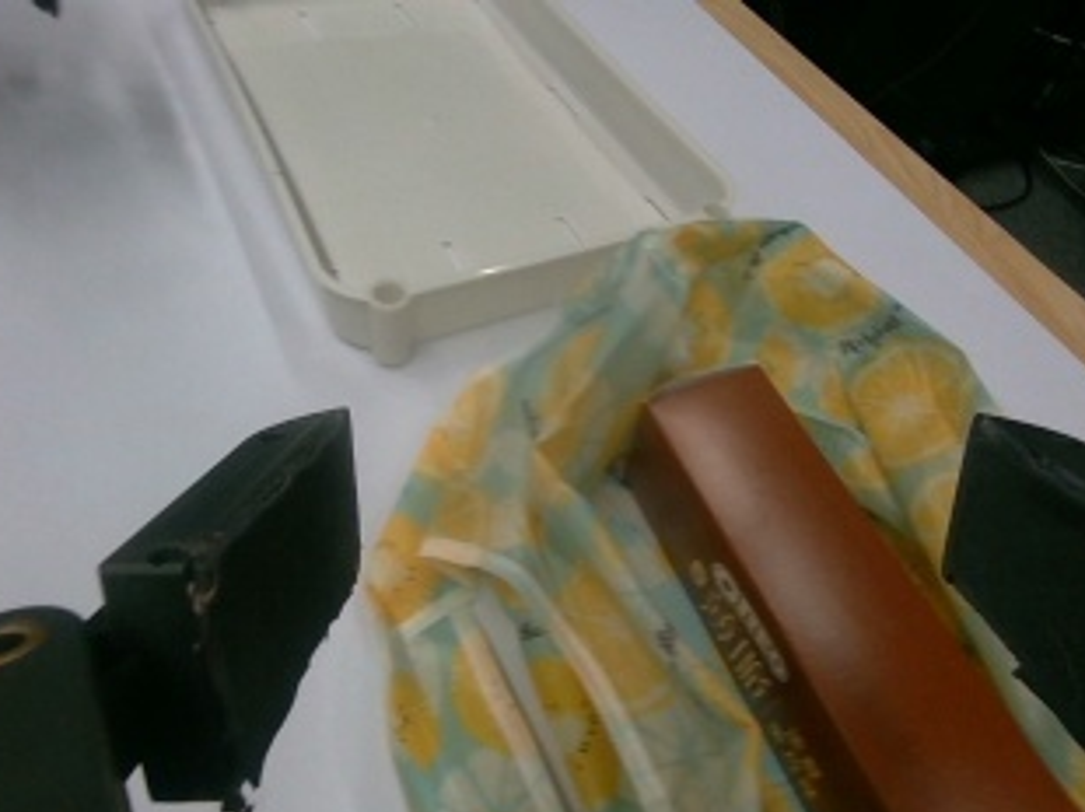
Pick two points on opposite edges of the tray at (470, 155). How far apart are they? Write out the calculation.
Physical size: about 19.6 cm
Edge pixels: (282, 191), (600, 54)
Size in the image = sqrt((600 - 282)^2 + (191 - 54)^2) = 346 px
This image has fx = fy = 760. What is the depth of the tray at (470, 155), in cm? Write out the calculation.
Distance from the camera = focal length * physical size / size in the image = 760 * 19.6 / 346 = 43.1 cm
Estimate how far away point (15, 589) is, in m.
0.246
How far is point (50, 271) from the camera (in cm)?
32.7
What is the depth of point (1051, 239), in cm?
161.3
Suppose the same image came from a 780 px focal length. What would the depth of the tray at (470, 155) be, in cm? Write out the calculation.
Distance from the camera = focal length * physical size / size in the image = 780 * 19.6 / 346 = 44.2 cm
